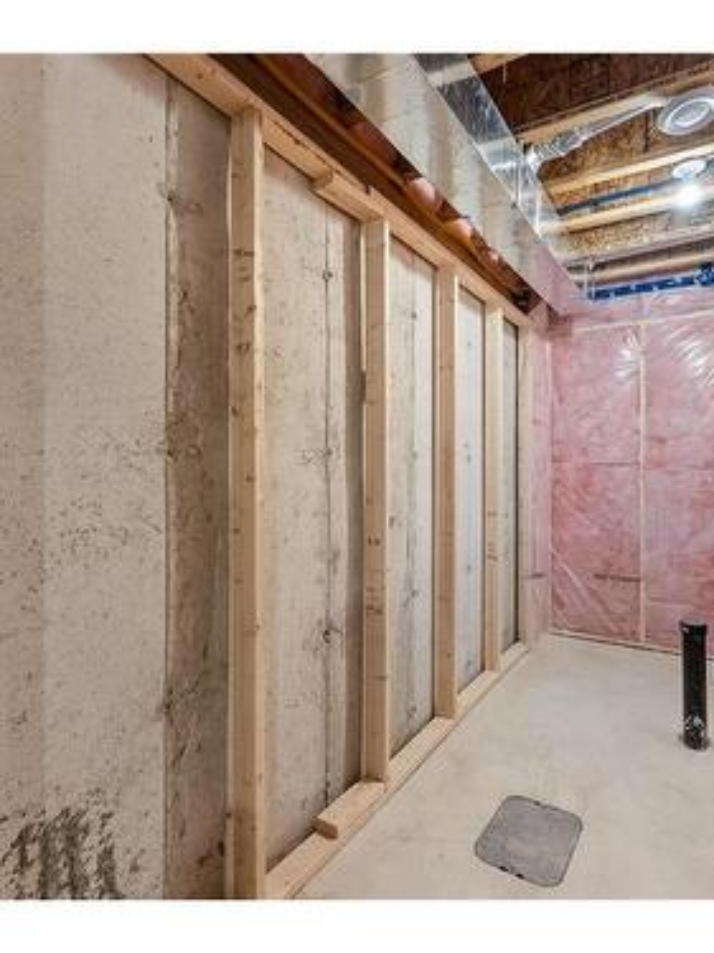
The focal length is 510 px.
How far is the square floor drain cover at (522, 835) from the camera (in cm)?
165.0
